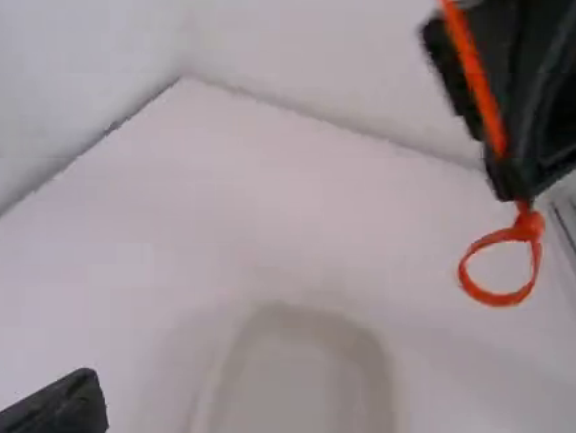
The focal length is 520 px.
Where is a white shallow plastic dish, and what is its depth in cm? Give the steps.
Pixel: (295, 429)
Opposite edges: (197, 411), (400, 411)
Apparent span = 400 - 197 = 203 px
Real span ≈ 15.1 cm
Distance = focal length · real span / apparent span = 520 · 15.1 / 203 = 38.7 cm
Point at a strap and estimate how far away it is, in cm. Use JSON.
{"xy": [527, 227], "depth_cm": 15.6}
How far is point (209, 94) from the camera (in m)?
0.878
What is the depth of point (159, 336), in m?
0.434
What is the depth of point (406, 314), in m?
0.556
